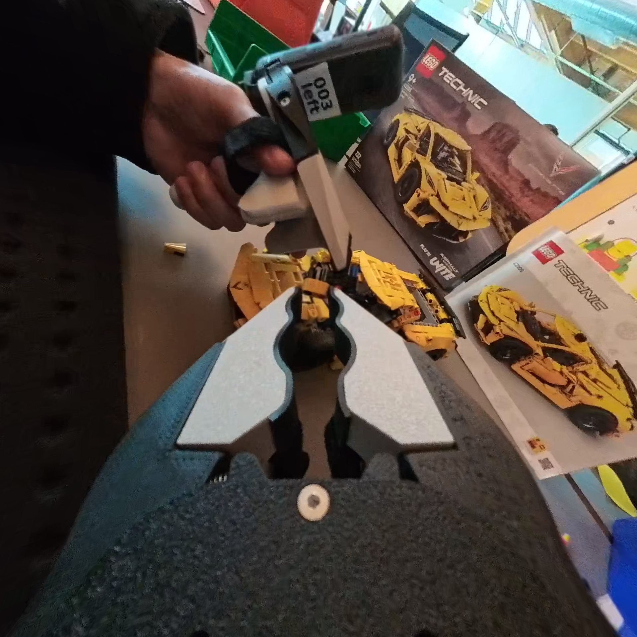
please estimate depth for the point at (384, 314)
About 0.277 meters.
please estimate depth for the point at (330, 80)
About 0.201 meters.
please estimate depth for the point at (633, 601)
About 0.258 meters.
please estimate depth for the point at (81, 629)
About 0.037 meters.
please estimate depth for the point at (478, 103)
About 0.457 meters.
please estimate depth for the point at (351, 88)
About 0.206 meters.
